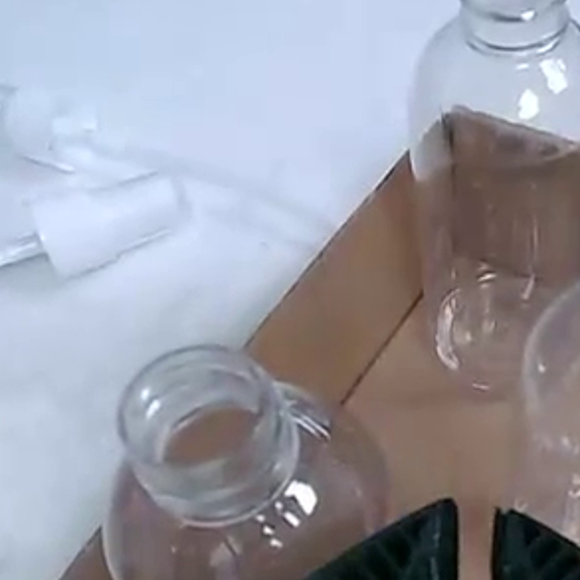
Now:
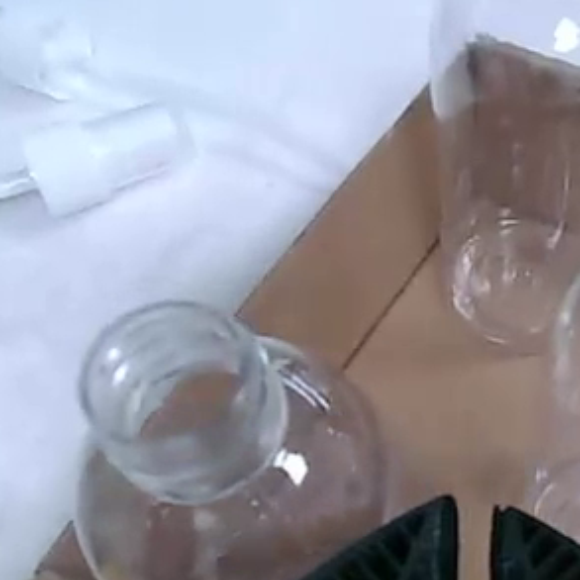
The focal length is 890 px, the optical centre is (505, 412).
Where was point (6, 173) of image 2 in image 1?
[15, 239]
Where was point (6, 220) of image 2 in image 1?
[16, 282]
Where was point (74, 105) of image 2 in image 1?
[79, 176]
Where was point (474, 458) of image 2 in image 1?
[457, 493]
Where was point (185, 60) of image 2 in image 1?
[184, 133]
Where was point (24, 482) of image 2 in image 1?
[31, 524]
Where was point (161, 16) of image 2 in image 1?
[162, 94]
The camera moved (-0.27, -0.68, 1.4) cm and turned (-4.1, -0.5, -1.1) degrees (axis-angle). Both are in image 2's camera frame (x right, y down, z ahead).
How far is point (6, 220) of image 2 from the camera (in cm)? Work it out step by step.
Match in image 1: (16, 282)
Lens distortion: small
Corrected for the turn = (16, 282) rotated by (4.1, 0.5, 1.1) degrees = (23, 208)
Disparity in x = 23 − 6 = 17 px
Pixels from centre = 23 − 505 = -482 px
Depth = (focal length × move right − pixels from centre × move ahead) / disparity = (890 × (-0.27) − (-482) × 1.4) / 17 = (-240.3 − (-674.8)) / 17 = 434.5 / 17 = 25.6 cm
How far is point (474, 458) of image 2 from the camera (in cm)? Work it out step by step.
Match in image 1: (457, 493)
Lens distortion: small
Corrected for the turn = (457, 493) rotated by (4.1, 0.5, 1.1) degrees = (464, 428)
Disparity in y = 428 − 458 = -30 px
Pixels from centre = 428 − 412 = 16 px
Depth = (focal length × move down − pixels from centre × move ahead) / disparity = (890 × (-0.68) − 16 × 1.4) / (-30) = (-605.2 − 22.4) / (-30) = -627.6 / (-30) = 20.9 cm
